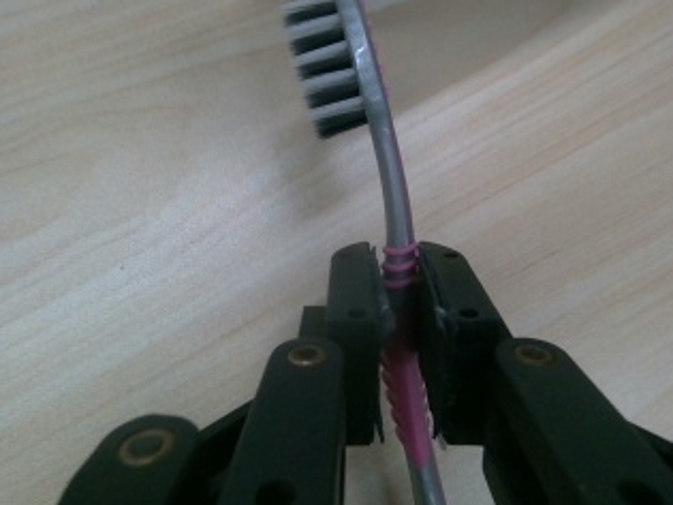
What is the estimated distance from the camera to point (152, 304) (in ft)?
0.423

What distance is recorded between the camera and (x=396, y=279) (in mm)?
97

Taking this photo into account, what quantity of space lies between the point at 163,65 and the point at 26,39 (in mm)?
37

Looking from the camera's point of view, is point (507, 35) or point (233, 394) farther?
point (507, 35)

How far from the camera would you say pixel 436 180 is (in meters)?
0.144

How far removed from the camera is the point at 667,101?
0.159 meters

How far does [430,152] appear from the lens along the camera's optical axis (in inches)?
5.69

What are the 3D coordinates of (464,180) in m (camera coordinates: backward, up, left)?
(-0.145, 0.023, -0.041)

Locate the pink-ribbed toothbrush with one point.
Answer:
[381, 157]

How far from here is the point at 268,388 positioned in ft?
0.211

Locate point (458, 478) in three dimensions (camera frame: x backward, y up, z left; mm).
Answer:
(-134, -66, -36)

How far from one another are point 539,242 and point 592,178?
0.030m

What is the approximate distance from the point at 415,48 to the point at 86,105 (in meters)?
0.100

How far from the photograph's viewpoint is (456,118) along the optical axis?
147mm

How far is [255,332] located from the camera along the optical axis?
0.433 feet

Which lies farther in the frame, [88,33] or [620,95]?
[620,95]

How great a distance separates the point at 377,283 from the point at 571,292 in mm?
86

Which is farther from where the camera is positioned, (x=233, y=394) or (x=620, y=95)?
(x=620, y=95)
